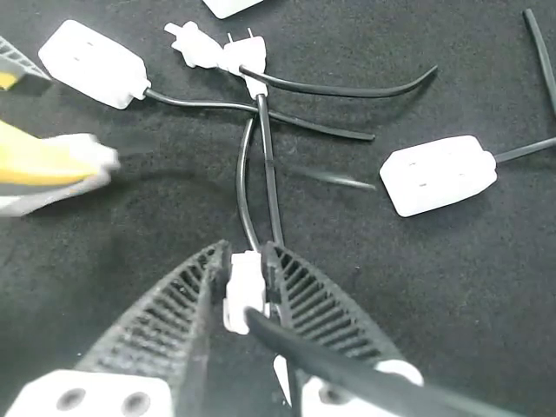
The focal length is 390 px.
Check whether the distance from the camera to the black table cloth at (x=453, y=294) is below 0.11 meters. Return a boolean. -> False
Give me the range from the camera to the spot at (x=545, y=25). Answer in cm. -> 24 centimeters
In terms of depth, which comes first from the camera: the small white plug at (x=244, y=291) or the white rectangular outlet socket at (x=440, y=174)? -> The small white plug
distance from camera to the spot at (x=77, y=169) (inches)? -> 6 inches
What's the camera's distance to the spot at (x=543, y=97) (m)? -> 0.23 meters
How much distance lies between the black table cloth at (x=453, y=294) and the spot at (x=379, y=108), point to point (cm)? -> 11 centimeters
